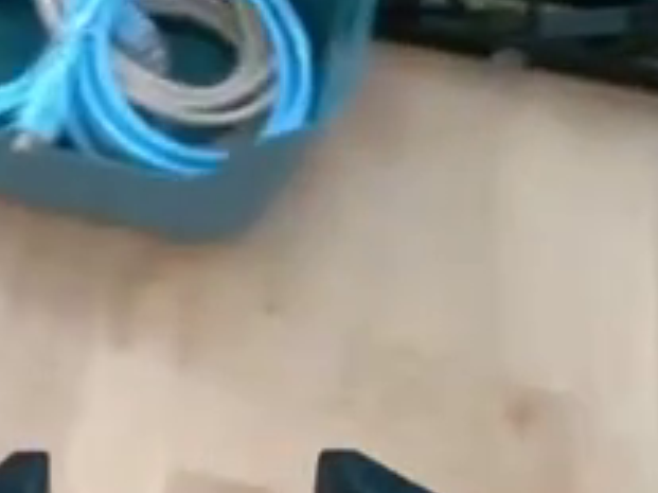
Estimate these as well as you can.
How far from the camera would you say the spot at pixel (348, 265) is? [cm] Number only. 55.3
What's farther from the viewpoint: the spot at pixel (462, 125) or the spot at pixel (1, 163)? spot at pixel (462, 125)
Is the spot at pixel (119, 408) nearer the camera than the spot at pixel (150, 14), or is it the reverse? spot at pixel (119, 408)
